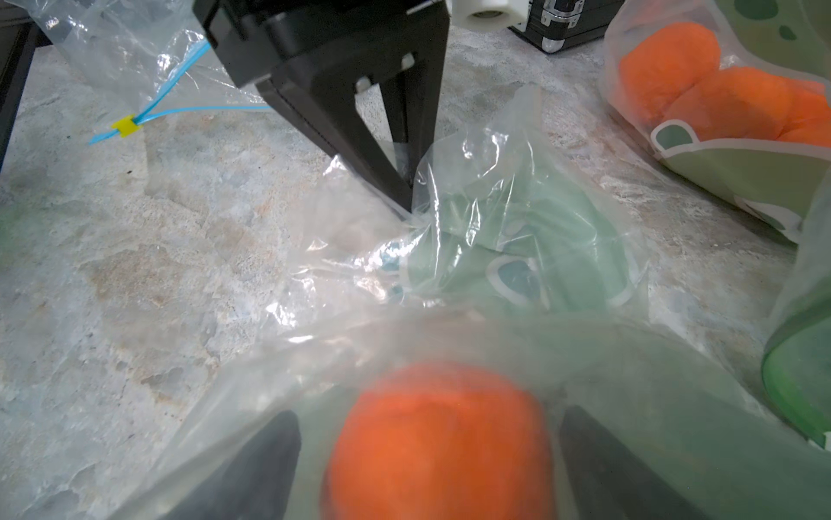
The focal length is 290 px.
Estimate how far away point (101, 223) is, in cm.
18.9
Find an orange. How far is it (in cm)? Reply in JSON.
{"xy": [676, 56], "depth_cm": 21.5}
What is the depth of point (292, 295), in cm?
16.8
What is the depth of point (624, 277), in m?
0.18
